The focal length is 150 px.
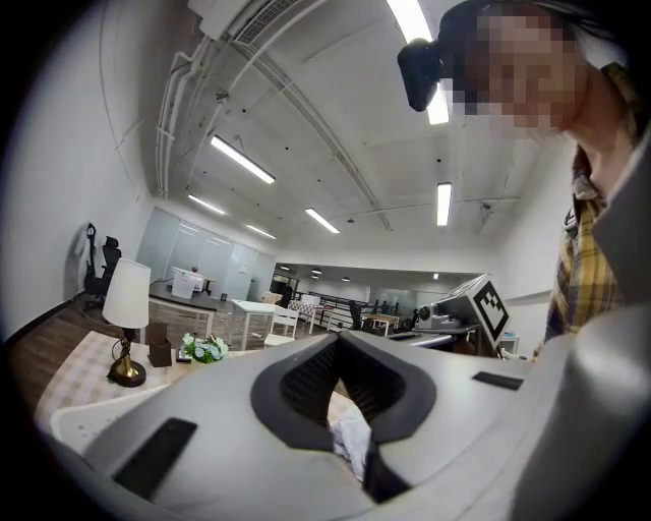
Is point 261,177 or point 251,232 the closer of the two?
point 261,177

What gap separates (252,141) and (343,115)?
182.6 cm

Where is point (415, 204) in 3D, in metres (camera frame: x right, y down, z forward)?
(1.739, -1.139, 3.112)

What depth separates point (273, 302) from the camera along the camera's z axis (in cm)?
465.2

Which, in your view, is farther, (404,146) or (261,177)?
(261,177)

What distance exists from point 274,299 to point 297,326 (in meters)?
1.24

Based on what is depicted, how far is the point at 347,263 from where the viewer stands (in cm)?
476.8

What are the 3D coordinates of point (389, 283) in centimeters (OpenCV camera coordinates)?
(175.4, 96.8, 500.7)

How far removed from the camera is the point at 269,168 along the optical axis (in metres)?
3.01

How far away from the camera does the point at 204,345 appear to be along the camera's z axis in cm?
40.7

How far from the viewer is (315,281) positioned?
5.86 meters

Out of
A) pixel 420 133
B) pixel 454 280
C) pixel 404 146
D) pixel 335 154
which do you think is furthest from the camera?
pixel 454 280

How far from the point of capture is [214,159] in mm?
2725

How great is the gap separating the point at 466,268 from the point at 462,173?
237.4 cm

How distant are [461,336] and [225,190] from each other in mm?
5802

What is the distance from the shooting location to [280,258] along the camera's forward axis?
6.08 metres

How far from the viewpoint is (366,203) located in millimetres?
3662
